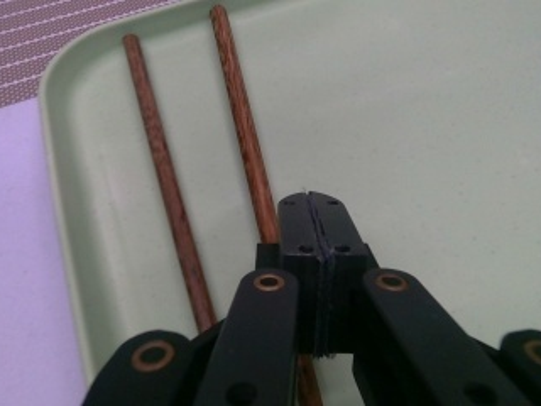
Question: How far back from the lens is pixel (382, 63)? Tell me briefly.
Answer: Pixel (382, 63) sits about 157 millimetres away.

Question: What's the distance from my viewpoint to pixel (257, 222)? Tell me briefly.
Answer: I'd estimate 123 millimetres.

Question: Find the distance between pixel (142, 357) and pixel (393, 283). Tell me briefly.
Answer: They're about 46 millimetres apart.

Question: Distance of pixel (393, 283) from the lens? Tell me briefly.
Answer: Pixel (393, 283) sits about 70 millimetres away.

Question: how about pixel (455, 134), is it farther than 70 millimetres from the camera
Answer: yes

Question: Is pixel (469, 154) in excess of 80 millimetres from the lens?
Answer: yes

